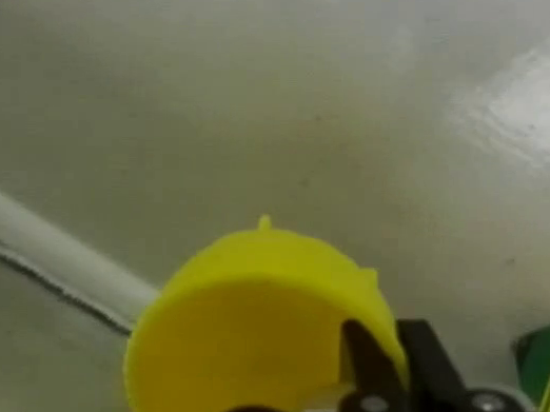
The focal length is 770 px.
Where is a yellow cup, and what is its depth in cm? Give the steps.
Pixel: (247, 253)
Opposite edges: (123, 363), (379, 285)
Size in the image = sqrt((379 - 123)^2 + (363 - 285)^2) = 268 px
Real size: about 5.9 cm
Distance = focal length * real size / size in the image = 770 * 5.9 / 268 = 17.0 cm
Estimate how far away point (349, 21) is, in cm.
17.7
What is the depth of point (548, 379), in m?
0.209
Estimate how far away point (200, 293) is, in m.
0.165
